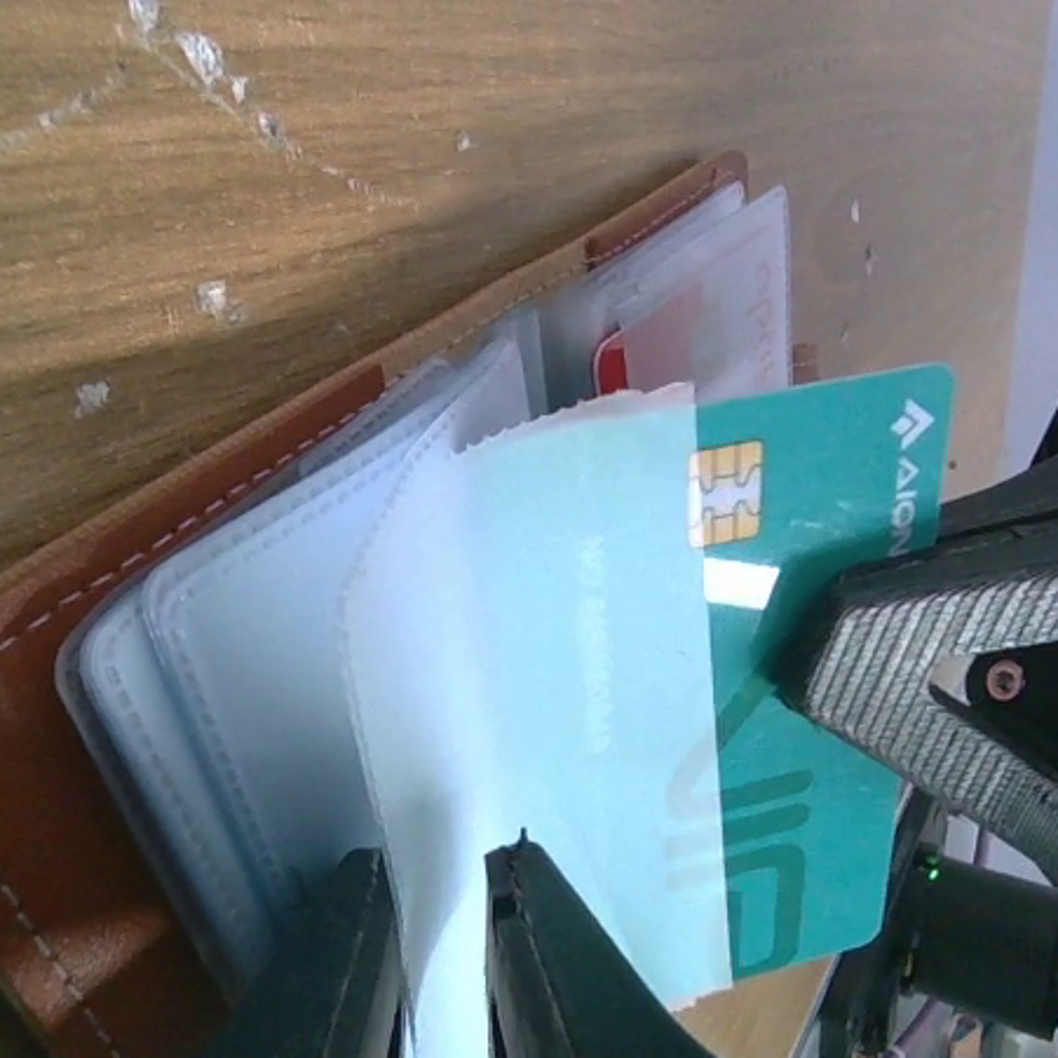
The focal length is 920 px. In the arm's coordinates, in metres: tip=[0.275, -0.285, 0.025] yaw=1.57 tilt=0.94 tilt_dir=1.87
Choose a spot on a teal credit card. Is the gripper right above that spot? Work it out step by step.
Teal credit card: pixel (812, 479)
Spot straight below the gripper: (436, 899)
Gap right in the picture ≈ 0.036 m
Gap up in the picture ≈ 0.041 m
Picture right, in the arm's axes = (cos(yaw), sin(yaw)) = (cos(1.57), sin(1.57)) = (0.001, 1.000)
Picture up, in the arm's axes = (-sin(yaw), cos(yaw)) = (-1.000, 0.001)
Move = gap right · picture right + gap up · picture up = 0.036 · (0.001, 1.000) + 0.041 · (-1.000, 0.001) = (-0.041, 0.036) m
Goal = tip + move = (0.275, -0.285) + (-0.041, 0.036) = (0.234, -0.249) m
Distance to move = √((-0.041)² + 0.036²) = 0.055 m
Lined up (within 0.02 m)? 0.055 ≥ 0.02, so no
